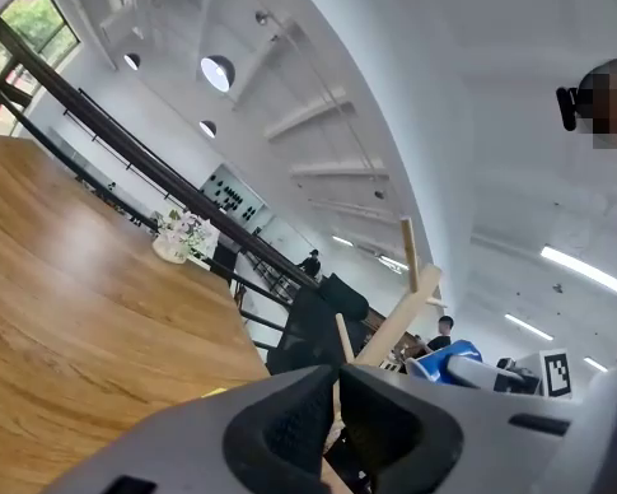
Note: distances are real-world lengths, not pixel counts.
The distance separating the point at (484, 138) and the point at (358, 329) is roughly two hundred eighty-three centimetres.
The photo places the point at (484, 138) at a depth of one hundred seventy-four centimetres.
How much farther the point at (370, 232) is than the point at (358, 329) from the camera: four hundred seventy-four centimetres.
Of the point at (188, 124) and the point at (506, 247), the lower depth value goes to the point at (506, 247).
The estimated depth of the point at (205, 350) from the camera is thirty-five centimetres.
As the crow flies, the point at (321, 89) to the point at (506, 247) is four hundred thirty-six centimetres.
